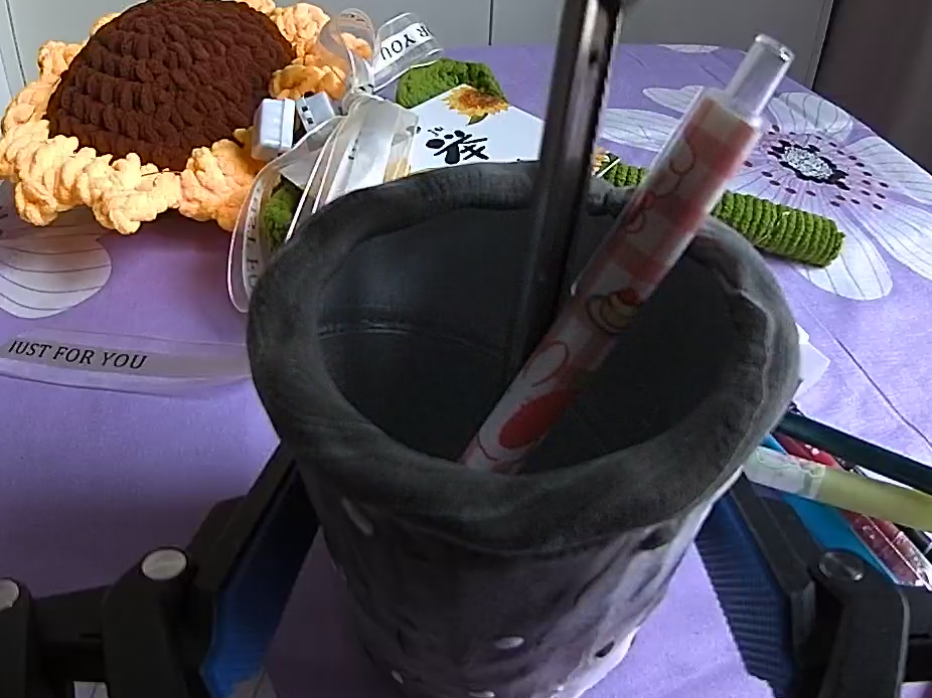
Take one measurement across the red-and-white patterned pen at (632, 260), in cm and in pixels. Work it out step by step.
Physical span ≈ 1.0 cm
Endpoints: (603, 240), (662, 280)
Span in pixels = √((662 − 603)² + (280 − 240)²) = 71 px
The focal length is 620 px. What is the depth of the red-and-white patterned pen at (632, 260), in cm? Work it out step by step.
Distance = focal length × physical span / span in pixels = 620 × 1.0 / 71 = 8.7 cm
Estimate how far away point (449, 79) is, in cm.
31.8
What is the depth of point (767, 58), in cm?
7.5
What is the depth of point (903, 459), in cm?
14.0
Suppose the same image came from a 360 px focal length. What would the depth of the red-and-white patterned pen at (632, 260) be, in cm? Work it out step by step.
Distance = focal length × physical span / span in pixels = 360 × 1.0 / 71 = 5.1 cm
